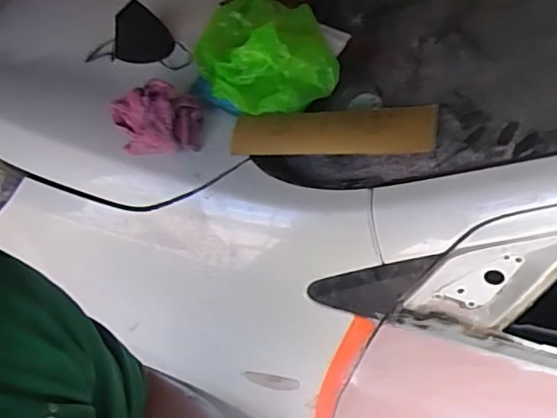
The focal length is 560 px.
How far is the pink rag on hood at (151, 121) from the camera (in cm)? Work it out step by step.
Endpoints: (111, 115), (202, 115)
True size ≈ 13.3 cm
Size in the image = 202 − 111 = 91 px
Depth = focal length × true size / size in the image = 560 × 13.3 / 91 = 81.8 cm
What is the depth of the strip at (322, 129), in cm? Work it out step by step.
Endpoints: (230, 141), (436, 128)
True size ≈ 28.3 cm
Size in the image = √((436 − 230)² + (141 − 128)²) = 206 px
Depth = focal length × true size / size in the image = 560 × 28.3 / 206 = 76.9 cm
